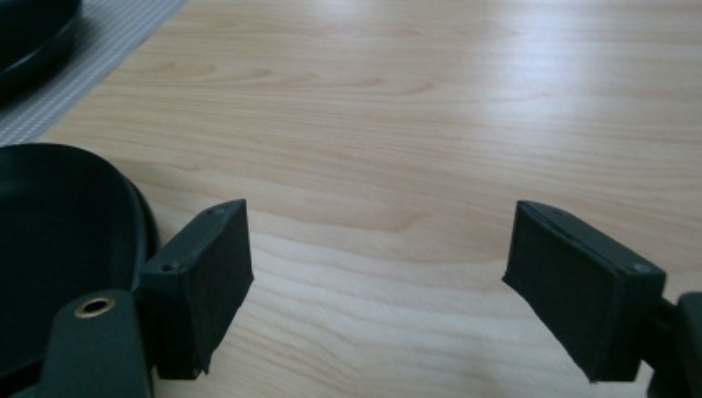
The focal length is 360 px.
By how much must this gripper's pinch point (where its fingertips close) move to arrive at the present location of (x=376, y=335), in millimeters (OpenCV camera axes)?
(2, 48, 31)

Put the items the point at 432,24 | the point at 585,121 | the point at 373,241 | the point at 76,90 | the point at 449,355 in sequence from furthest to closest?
the point at 76,90, the point at 432,24, the point at 585,121, the point at 373,241, the point at 449,355

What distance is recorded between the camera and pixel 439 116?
20.8 centimetres

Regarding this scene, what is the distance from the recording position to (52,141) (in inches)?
10.00

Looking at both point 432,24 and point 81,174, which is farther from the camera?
point 432,24

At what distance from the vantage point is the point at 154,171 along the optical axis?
21.9 cm

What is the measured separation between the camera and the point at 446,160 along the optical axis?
0.19 meters

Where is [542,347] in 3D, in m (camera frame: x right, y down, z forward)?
(0.071, 0.055, 0.131)

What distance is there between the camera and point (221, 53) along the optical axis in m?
0.29

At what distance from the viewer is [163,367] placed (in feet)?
0.22

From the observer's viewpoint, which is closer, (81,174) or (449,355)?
(449,355)

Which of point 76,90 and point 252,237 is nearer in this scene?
point 252,237

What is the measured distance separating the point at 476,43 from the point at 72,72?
1.093ft

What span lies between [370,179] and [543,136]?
3.69 inches

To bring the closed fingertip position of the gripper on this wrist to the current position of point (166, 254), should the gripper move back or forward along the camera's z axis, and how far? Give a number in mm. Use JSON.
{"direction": "back", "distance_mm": 43}

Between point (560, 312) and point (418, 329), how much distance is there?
0.237 ft

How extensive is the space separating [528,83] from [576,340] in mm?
180

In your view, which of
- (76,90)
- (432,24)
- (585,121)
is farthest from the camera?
(76,90)

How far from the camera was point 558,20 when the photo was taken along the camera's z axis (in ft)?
0.80

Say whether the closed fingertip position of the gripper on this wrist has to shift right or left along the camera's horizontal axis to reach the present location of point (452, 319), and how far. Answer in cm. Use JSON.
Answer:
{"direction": "right", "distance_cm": 3.2}

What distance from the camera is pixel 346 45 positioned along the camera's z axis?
26.6 cm

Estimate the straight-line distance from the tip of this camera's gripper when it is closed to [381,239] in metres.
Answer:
0.06

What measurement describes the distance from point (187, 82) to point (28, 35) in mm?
225

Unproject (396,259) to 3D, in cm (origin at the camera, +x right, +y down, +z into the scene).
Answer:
(2.1, 2.7, 16.0)

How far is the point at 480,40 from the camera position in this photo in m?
0.24

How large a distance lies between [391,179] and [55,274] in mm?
168

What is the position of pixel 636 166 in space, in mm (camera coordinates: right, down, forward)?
(135, -15, 168)
